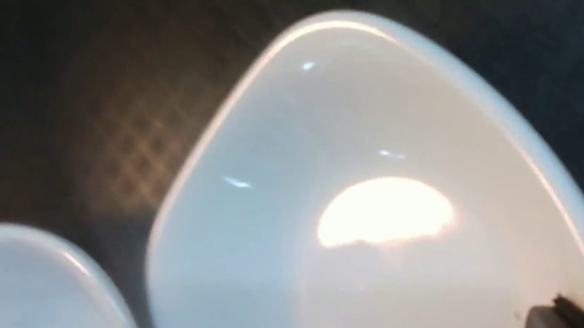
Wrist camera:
Q: What's the depth to the surface at <461, 227>?
Options: 10.5 cm | 15.1 cm
A: 15.1 cm
Q: What distance is there between the surface at <283, 268> and the surface at <400, 268>?
Options: 0.8 cm | 3.6 cm | 1.7 cm
A: 3.6 cm
Q: Determine the distance from the surface at <302, 117> to the surface at <573, 141>.
Options: 10.7 cm | 6.5 cm | 4.0 cm | 2.4 cm
A: 6.5 cm
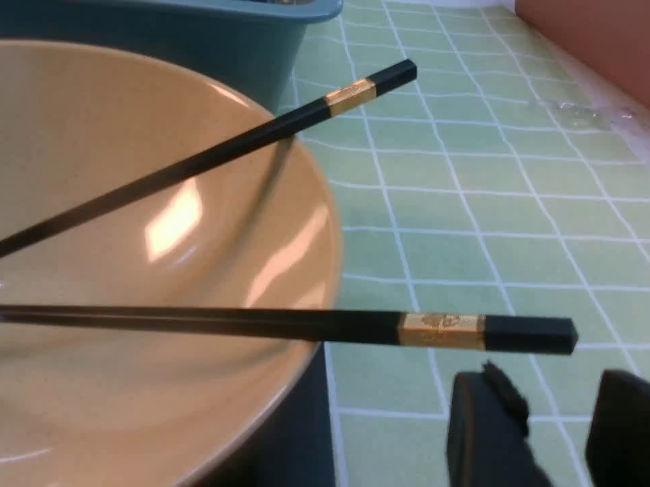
Q: What's the depth to the surface at <629, 272>?
Options: 67.9 cm | 32.6 cm
A: 32.6 cm
Q: What distance is there between the surface at <110, 216> and the surface at <117, 113>?
Options: 4.8 cm | 3.4 cm
A: 4.8 cm
Q: Determine the distance from the surface at <629, 272> to the surface at <571, 396>.
Options: 20.1 cm | 9.7 cm
A: 9.7 cm
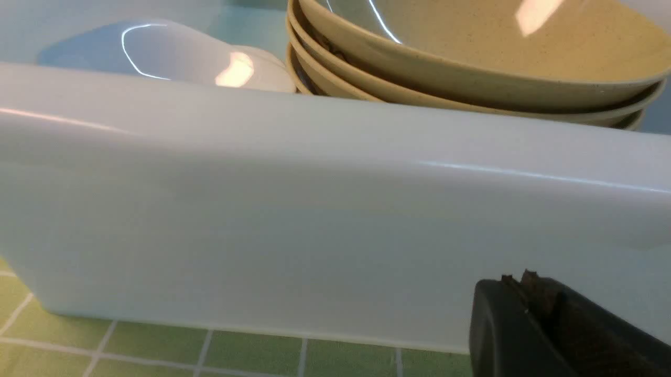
Q: What's the depth to the surface at <652, 40>?
Options: 25.5 cm | 73.0 cm | 123.3 cm | 43.2 cm
A: 25.5 cm
Q: What distance is there between the surface at <345, 93> and the surface at <652, 40>?
Options: 9.2 cm | 17.1 cm
A: 17.1 cm
Q: Determine the distance from the surface at <17, 124> to the surface at <577, 64>.
Options: 9.0 cm | 53.7 cm | 16.3 cm | 29.6 cm
A: 29.6 cm
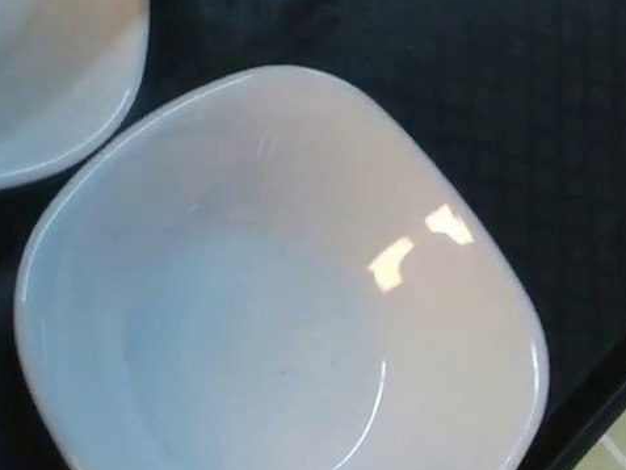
Q: What's the depth to the surface at <427, 261>?
Options: 9.0 cm | 31.6 cm | 16.8 cm
A: 31.6 cm
Q: What distance is there between the surface at <92, 191> and the surface at <17, 97>?
Options: 1.7 cm | 3.0 cm | 1.0 cm
A: 3.0 cm
Q: Determine the distance from the surface at <309, 26> to the surface at <427, 261>.
Options: 11.2 cm | 7.8 cm
A: 7.8 cm
